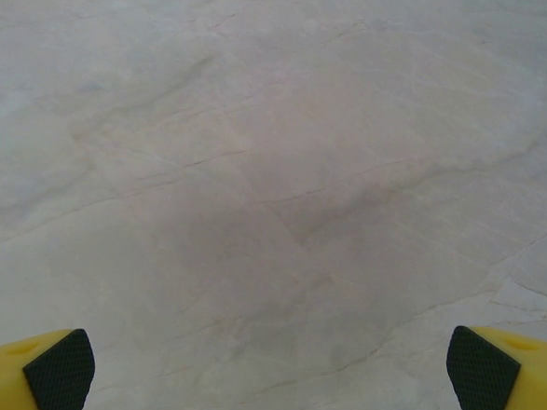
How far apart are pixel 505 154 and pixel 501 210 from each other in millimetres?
35

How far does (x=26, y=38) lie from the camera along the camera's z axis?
22.9 centimetres

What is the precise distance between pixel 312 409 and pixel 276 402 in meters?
0.02

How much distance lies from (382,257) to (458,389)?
0.09m

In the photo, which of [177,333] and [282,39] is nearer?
[177,333]

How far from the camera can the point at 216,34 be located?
23.3 cm

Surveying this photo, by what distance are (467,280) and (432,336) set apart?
1.30 inches

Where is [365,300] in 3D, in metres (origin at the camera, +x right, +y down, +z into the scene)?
(0.043, 0.045, 0.173)

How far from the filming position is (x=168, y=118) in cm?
20.8

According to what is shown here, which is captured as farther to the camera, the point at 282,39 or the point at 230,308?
the point at 282,39

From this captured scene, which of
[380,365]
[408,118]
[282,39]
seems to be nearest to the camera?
[380,365]

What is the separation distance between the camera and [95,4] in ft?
0.79

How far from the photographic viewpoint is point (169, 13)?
239 mm

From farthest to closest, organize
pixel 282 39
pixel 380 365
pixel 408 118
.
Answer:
pixel 282 39
pixel 408 118
pixel 380 365

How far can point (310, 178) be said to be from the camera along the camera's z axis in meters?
0.20

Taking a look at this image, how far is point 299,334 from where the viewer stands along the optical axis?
6.54 inches

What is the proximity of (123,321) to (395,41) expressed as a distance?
0.23 m

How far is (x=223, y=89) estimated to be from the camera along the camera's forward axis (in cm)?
21.7

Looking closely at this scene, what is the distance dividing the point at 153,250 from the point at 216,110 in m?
0.09

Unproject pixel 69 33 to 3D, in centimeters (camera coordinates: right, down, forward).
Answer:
(-13.1, -11.1, 23.1)

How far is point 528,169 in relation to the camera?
0.20 m

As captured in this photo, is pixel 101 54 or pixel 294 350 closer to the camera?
pixel 294 350

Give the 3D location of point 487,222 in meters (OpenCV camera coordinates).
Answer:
(0.110, 0.009, 0.189)
